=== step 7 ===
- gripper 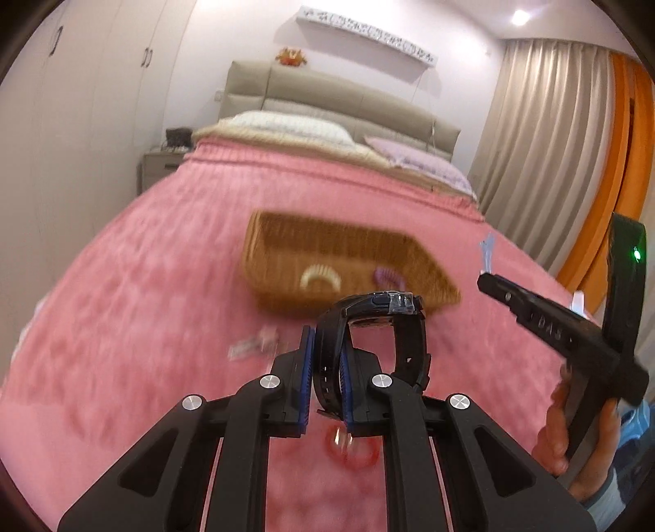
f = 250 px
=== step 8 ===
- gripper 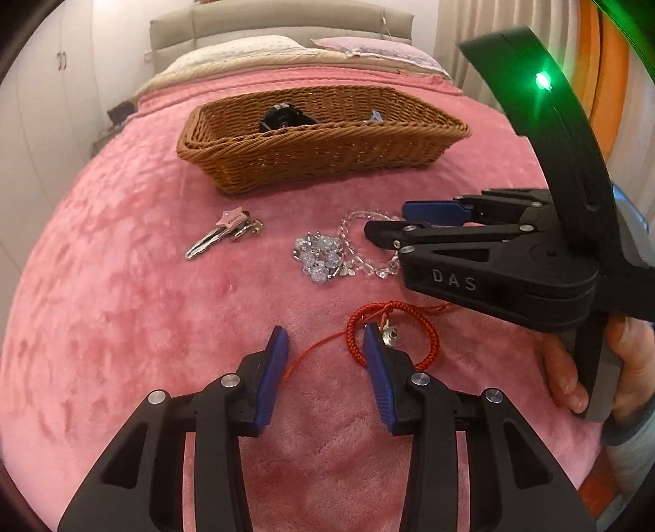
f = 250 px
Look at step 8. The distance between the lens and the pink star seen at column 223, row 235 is 16.9 centimetres.
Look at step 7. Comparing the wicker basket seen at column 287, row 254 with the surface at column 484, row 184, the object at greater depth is the surface at column 484, row 184.
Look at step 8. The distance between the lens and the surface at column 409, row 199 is 21.0 centimetres.
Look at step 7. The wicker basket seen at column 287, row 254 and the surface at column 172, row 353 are 23.4 centimetres apart.
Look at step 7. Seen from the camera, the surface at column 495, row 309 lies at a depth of 43.9 centimetres.
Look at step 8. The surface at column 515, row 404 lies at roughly 9.6 centimetres from the camera.
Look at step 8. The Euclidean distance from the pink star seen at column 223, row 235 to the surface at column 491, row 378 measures 19.5 centimetres.
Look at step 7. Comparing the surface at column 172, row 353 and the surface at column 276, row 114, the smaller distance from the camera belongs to the surface at column 172, row 353.
